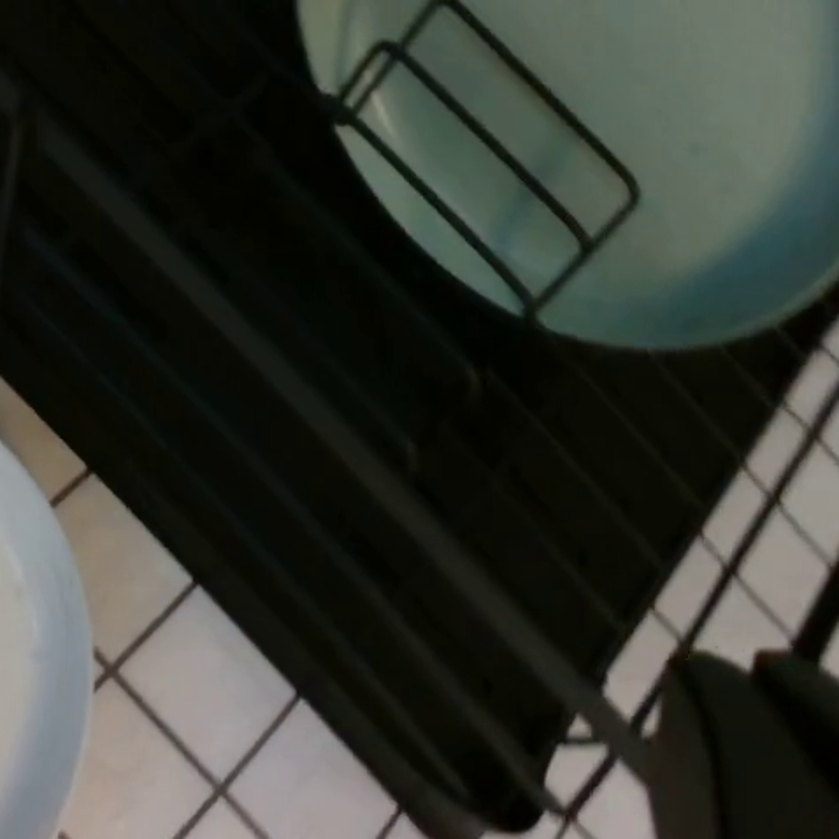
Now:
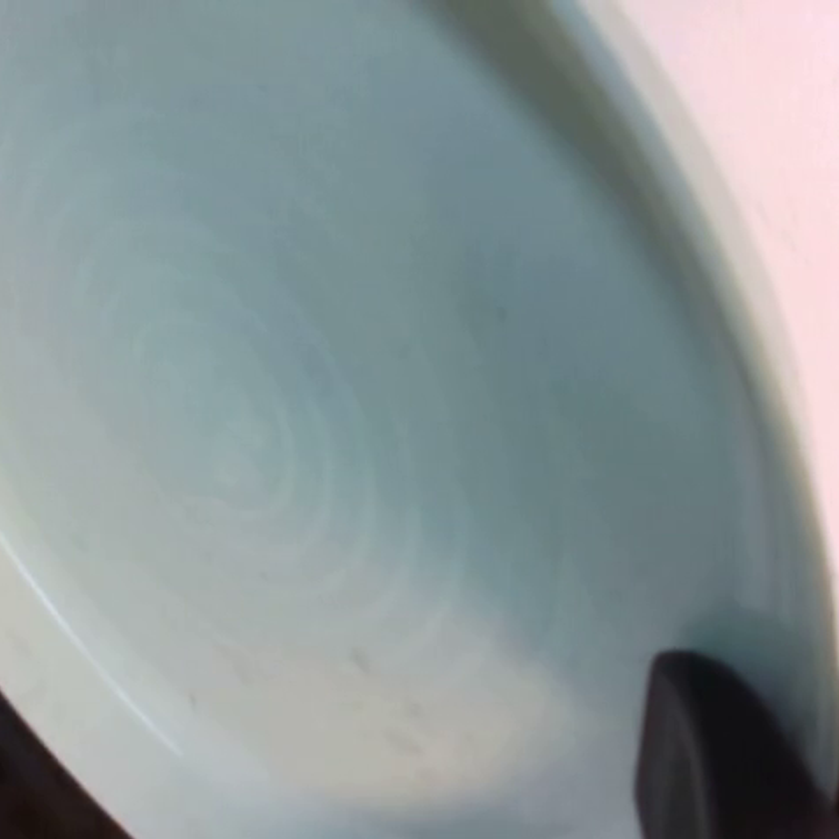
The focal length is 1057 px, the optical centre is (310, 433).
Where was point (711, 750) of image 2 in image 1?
on the gripper
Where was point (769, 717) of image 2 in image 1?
on the gripper
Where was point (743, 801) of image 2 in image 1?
on the gripper
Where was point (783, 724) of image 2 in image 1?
on the gripper
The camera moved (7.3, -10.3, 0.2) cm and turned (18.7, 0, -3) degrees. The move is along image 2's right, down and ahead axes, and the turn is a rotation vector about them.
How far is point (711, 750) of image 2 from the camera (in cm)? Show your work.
Match in image 1: it moves with the camera, so can't triangulate
Depth ≈ 9.1 cm
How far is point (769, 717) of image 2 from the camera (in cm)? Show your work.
Match in image 1: it moves with the camera, so can't triangulate
Depth ≈ 9.7 cm
